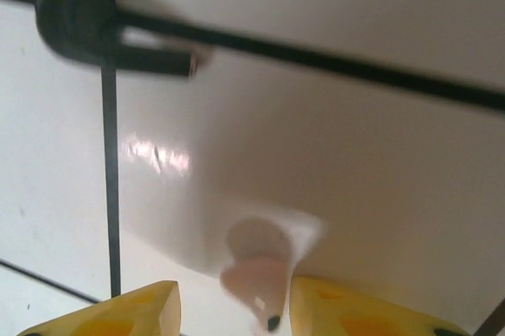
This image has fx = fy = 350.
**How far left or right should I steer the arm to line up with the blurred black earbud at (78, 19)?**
left: 3.1 centimeters

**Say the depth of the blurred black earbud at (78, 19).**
6.7 centimeters

